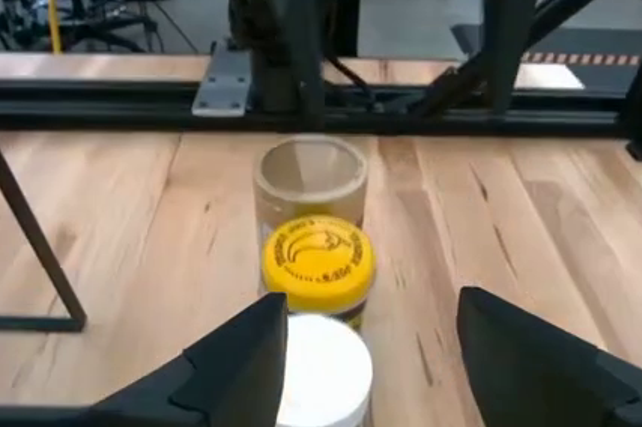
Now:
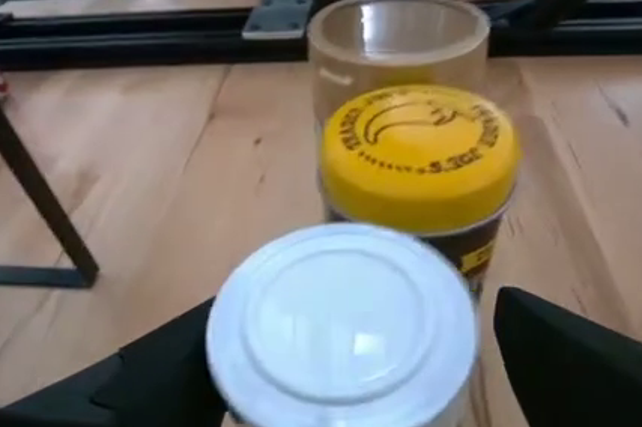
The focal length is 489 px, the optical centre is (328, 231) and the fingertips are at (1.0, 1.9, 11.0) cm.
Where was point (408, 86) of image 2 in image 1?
[314, 216]
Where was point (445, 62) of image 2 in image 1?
[338, 199]
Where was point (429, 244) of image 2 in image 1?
[334, 318]
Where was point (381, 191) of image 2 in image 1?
[298, 292]
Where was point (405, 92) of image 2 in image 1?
[312, 222]
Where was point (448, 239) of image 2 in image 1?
[340, 314]
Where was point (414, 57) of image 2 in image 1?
[319, 196]
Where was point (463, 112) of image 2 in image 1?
[344, 239]
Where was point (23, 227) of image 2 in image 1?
[16, 281]
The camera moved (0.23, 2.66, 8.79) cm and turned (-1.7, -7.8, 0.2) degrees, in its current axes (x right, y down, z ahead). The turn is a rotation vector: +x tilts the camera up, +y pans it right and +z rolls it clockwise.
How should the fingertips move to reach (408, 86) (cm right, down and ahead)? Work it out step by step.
Match in image 1: (314, 216)
Lens distortion: small
Corrected for the turn = (314, 216) rotated by (1.7, 7.8, -0.2) degrees = (381, 201)
Disparity in y = 201 - 86 = 115 px
Pixels from centre = 201 - 231 = -30 px
Depth = (focal length * move down - pixels from centre * move ahead) / disparity = (489 * 2.66 - (-30) * 8.79) / 115 = (1300.74 - (-263.7)) / 115 = 1564.44 / 115 = 13.6 cm
Right of the camera = (x - centre x) * depth / focal length = (408 - 328) * 13.6 / 489 = 2.2 cm
Down from the camera = (y - centre y) * depth / focal length = (86 - 231) * 13.6 / 489 = -4.0 cm
From the fingertips = (right, down, depth) - fingertips = (2.2, -4.0, 13.6) - (1.0, 1.9, 11.0) = (1.2, -5.9, 2.6) cm
Between the fingers? no
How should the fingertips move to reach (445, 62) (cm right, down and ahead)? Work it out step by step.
Match in image 1: (338, 199)
Lens distortion: small
Corrected for the turn = (338, 199) rotated by (1.7, 7.8, -0.2) degrees = (405, 184)
Disparity in y = 184 - 62 = 122 px
Pixels from centre = 184 - 231 = -47 px
Depth = (focal length * move down - pixels from centre * move ahead) / disparity = (489 * 2.66 - (-47) * 8.79) / 122 = (1300.74 - (-413.13)) / 122 = 1713.87 / 122 = 14.0 cm
Right of the camera = (x - centre x) * depth / focal length = (445 - 328) * 14.0 / 489 = 3.3 cm
Down from the camera = (y - centre y) * depth / focal length = (62 - 231) * 14.0 / 489 = -4.8 cm
From the fingertips = (right, down, depth) - fingertips = (3.3, -4.8, 14.0) - (1.0, 1.9, 11.0) = (2.3, -6.7, 3.0) cm
Between the fingers? no
